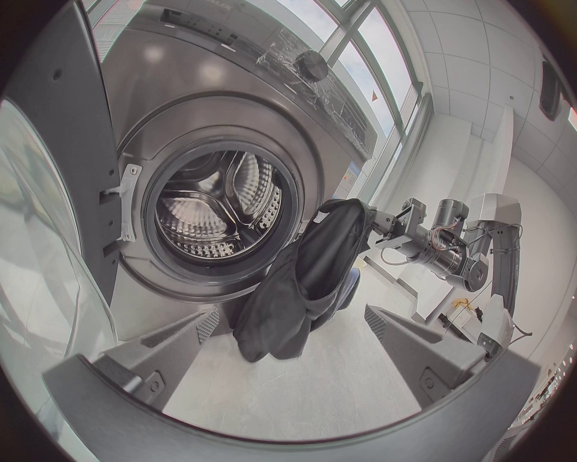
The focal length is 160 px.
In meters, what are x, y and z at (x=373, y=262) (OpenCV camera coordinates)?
(1.340, 0.500, 2.252)

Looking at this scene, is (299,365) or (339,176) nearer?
(339,176)

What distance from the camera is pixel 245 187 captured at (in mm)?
577

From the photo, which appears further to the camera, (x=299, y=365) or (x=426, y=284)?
(x=426, y=284)

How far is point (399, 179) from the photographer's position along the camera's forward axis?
73.00 inches

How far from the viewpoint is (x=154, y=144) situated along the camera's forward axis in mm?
158

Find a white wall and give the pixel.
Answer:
(450, 151)

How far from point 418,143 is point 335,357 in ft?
9.122

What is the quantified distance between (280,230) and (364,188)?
6.356 feet

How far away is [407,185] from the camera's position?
1.918m

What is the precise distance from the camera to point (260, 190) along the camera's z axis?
0.618m

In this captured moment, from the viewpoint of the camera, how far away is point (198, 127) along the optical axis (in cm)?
18.0

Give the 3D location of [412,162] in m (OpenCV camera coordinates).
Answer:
(1.855, -1.020, 1.832)

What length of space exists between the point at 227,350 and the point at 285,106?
0.686m

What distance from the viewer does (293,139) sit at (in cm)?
26.7

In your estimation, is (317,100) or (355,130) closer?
(317,100)

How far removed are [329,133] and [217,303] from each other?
506 mm

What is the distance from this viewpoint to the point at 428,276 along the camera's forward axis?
1785 mm
